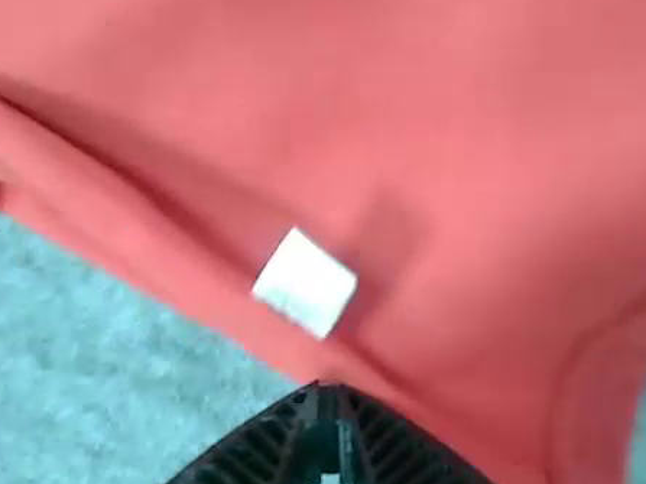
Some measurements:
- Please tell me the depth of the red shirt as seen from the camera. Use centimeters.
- 12.2 cm, roughly.
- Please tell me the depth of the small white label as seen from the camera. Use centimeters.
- 13.8 cm, roughly.
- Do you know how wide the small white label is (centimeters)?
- Close to 1.9 cm.
